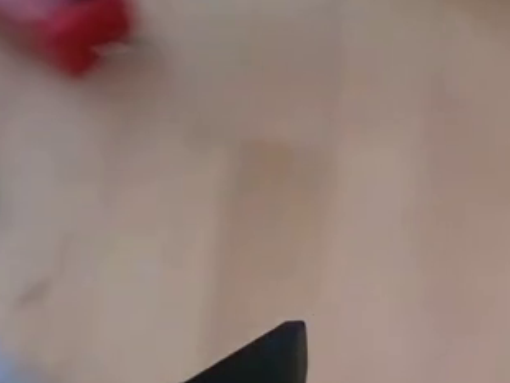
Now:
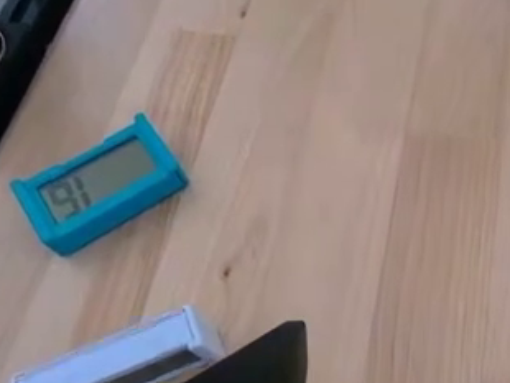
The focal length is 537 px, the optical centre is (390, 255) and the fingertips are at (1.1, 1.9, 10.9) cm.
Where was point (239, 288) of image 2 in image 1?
[43, 318]
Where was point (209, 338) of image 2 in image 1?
[6, 373]
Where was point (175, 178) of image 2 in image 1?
out of view
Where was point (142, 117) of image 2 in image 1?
out of view
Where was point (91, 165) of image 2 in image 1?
out of view
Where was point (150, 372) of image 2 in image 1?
out of view
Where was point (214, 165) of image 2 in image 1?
[13, 178]
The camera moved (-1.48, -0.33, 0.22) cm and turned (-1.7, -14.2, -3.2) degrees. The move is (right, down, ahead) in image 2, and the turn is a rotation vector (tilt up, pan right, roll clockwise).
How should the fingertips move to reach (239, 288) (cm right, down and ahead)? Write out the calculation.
In image 1: (43, 318)
Lens distortion: small, but the point shifts too little to triangulate reliably
Depth by eye ≈ 22.5 cm
Right of the camera = (x − centre x) × depth ÷ focal length = (239 − 390) × 22.5 ÷ 537 = -6.3 cm
Down from the camera = (y − centre y) × depth ÷ focal length = (288 − 255) × 22.5 ÷ 537 = 1.4 cm
From the fingertips = (right, down, depth) − fingertips = (-6.3, 1.4, 22.5) − (1.1, 1.9, 10.9) = (-7.4, -0.5, 11.6) cm
If I closed now, would that point be between the fingertips? no
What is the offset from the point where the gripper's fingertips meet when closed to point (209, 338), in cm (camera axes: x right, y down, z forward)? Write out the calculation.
In image 1: (6, 373)
Lens distortion: small, but the point shifts too little to triangulate reliably
Depth by eye ≈ 19.7 cm
Right of the camera = (x − centre x) × depth ÷ focal length = (209 − 390) × 19.7 ÷ 537 = -6.6 cm
Down from the camera = (y − centre y) × depth ÷ focal length = (338 − 255) × 19.7 ÷ 537 = 3.0 cm
From the fingertips = (right, down, depth) − fingertips = (-6.6, 3.0, 19.7) − (1.1, 1.9, 10.9) = (-7.7, 1.1, 8.8) cm
If I closed now, would that point be between the fingertips? no
